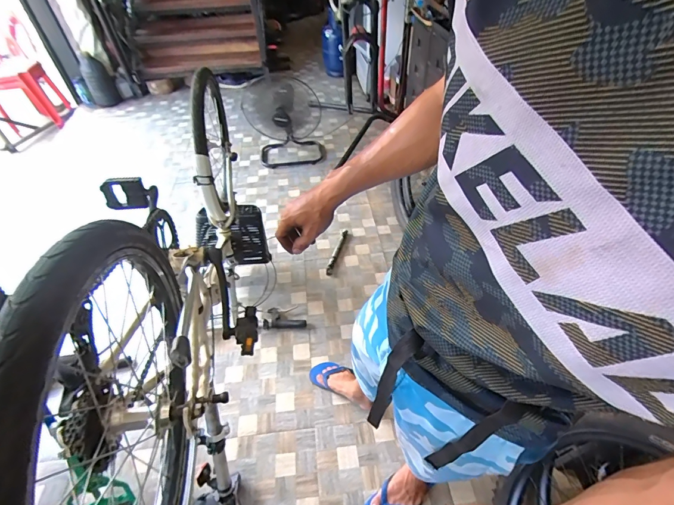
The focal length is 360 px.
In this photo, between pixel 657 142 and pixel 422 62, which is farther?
pixel 422 62

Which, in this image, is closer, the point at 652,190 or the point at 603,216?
the point at 652,190

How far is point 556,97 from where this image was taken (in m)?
0.189

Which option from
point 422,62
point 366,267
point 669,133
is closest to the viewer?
point 669,133

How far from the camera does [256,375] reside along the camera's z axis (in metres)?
1.357

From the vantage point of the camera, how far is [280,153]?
2444 millimetres

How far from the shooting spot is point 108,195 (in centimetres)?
80.7

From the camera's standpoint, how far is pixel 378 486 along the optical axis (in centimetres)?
110.2

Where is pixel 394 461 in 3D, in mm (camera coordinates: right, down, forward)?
(187, 677, 1156)

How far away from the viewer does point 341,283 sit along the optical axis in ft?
5.409

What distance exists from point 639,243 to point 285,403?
128.4cm

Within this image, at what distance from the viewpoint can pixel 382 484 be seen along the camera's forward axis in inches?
43.36

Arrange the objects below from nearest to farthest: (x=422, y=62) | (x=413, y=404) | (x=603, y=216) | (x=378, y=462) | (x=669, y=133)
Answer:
(x=669, y=133), (x=603, y=216), (x=413, y=404), (x=378, y=462), (x=422, y=62)

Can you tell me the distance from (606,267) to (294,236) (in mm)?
510

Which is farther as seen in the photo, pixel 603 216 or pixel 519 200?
pixel 519 200

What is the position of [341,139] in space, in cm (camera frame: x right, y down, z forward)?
(2.9, -79.9, 252.8)

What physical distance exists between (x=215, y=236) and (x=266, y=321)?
439 millimetres

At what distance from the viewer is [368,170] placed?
21.30 inches

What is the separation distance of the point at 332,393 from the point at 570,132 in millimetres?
1255

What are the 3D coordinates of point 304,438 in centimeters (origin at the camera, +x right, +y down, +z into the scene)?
(-11.1, 62.6, 120.2)

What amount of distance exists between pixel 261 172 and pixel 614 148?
230.8cm

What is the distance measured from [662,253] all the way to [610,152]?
0.053m

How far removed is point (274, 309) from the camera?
154.0 centimetres
